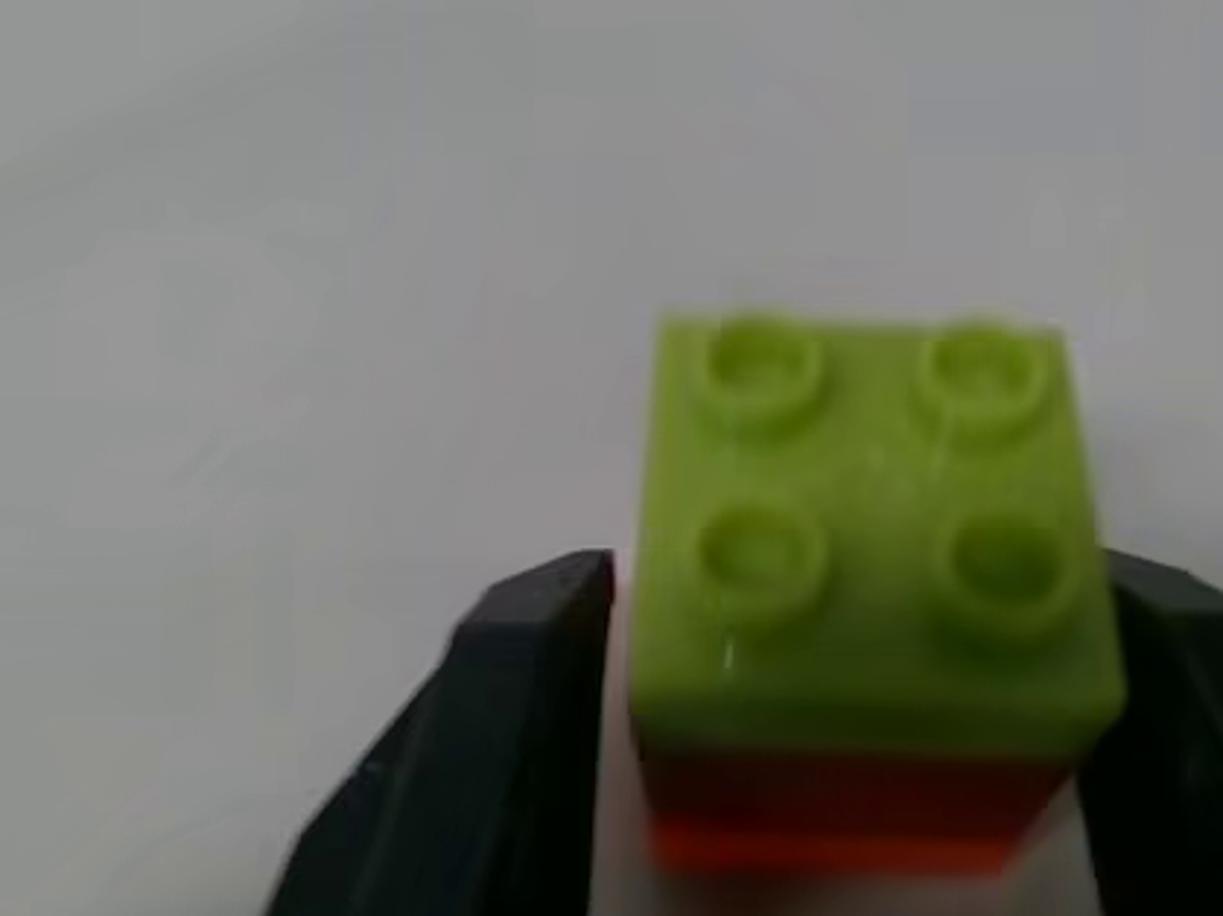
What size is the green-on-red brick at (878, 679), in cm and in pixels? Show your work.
True span ~ 4.4 cm
Endpoints: (878, 325), (878, 873)
Apparent span = 873 - 325 = 548 px
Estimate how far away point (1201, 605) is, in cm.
7.7
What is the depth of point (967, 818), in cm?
8.4
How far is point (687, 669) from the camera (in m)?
0.075
